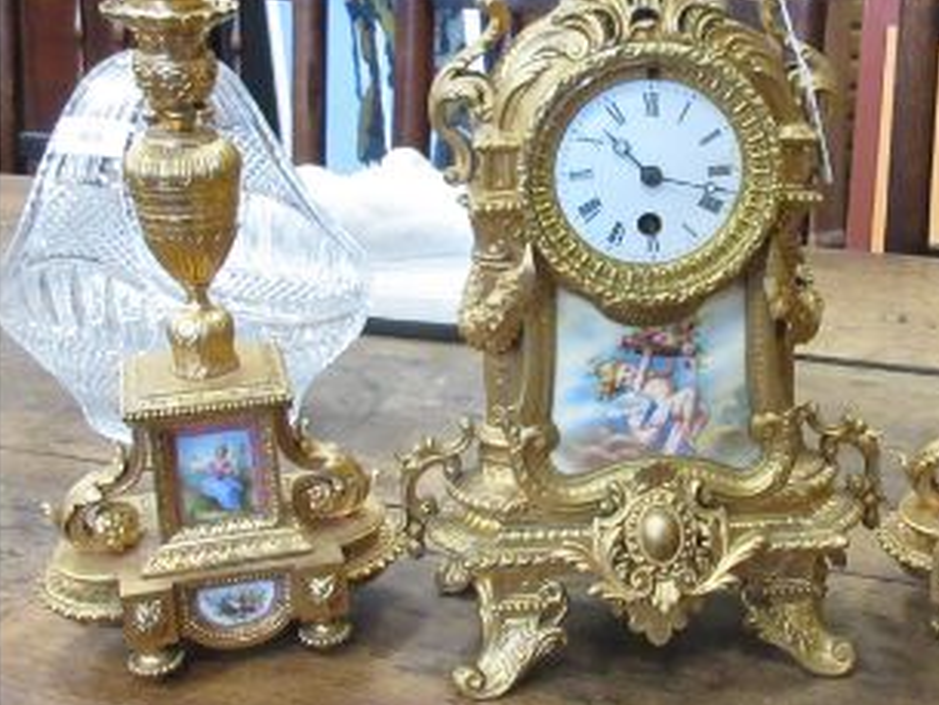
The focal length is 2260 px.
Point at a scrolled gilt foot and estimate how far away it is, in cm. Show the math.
Position in the image: (512, 635)
Edge pixels: (469, 697), (549, 583)
Span in the image = sqrt((549 - 469)**2 + (697 - 583)**2) = 139 px
Actual span ~ 5.9 cm
Depth = focal length * actual span / span in the image = 2260 * 5.9 / 139 = 95.9 cm
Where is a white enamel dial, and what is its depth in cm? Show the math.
Position in the image: (648, 170)
Edge pixels: (571, 226), (725, 115)
Span in the image = sqrt((725 - 571)**2 + (226 - 115)**2) = 190 px
Actual span ~ 7.9 cm
Depth = focal length * actual span / span in the image = 2260 * 7.9 / 190 = 94.0 cm
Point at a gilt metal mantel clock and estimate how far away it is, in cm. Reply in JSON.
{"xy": [635, 257], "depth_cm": 95.3}
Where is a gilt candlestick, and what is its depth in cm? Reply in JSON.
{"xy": [204, 407], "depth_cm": 95.9}
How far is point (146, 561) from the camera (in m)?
0.965
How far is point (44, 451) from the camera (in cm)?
117.4
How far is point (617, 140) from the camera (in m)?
0.940
